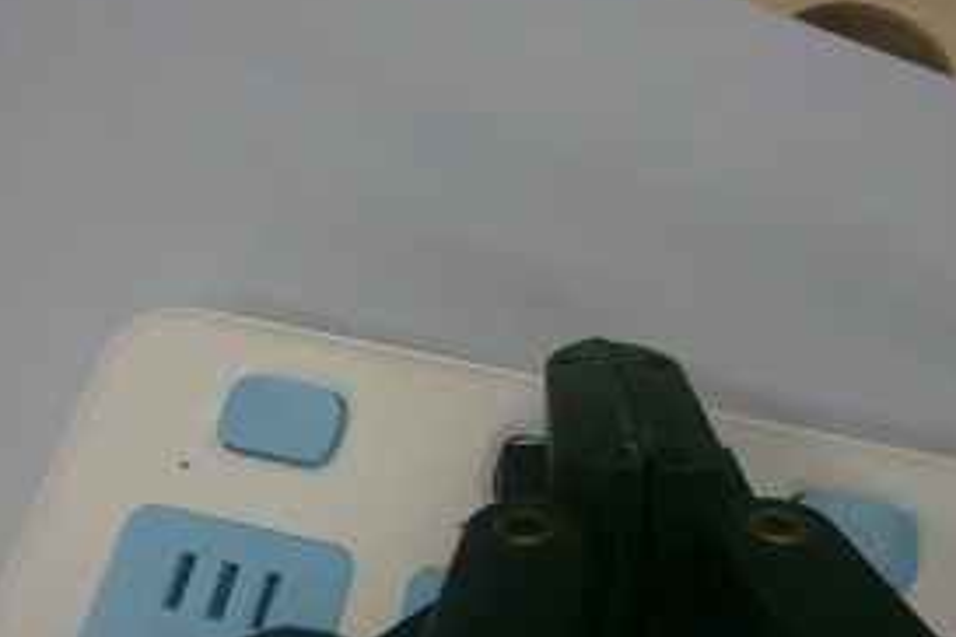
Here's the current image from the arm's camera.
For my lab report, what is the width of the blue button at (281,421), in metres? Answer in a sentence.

The real width of the blue button at (281,421) is roughly 0.012 metres.

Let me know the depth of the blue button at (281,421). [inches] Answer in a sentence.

From the lens, the blue button at (281,421) is about 4.4 inches away.

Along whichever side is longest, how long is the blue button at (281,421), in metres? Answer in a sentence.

The span of the blue button at (281,421) along its longest direction is 0.019 metres.

